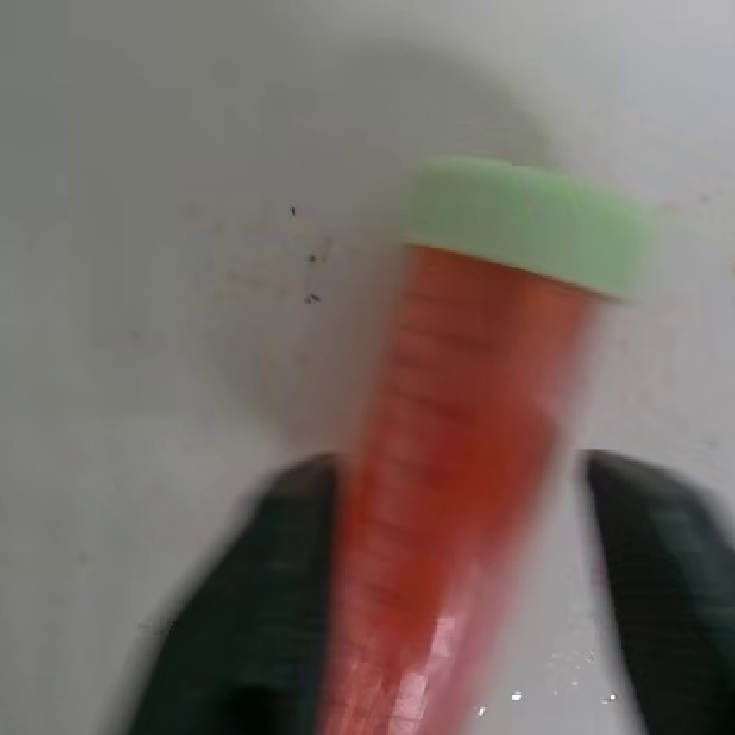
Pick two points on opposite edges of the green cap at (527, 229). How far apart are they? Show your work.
Real span ~ 1.3 cm
Edge pixels: (518, 267), (543, 171)
Span in the image = sqrt((543 - 518)**2 + (267 - 171)**2) = 99 px
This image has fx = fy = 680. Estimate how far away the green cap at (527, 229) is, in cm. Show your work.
Distance from the camera = focal length * real span / span in the image = 680 * 1.3 / 99 = 8.9 cm
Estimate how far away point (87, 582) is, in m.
0.112
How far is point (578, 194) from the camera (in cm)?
9.1
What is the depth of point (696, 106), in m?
0.103
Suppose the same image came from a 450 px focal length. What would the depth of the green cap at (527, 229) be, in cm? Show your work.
Distance from the camera = focal length * real span / span in the image = 450 * 1.3 / 99 = 5.9 cm
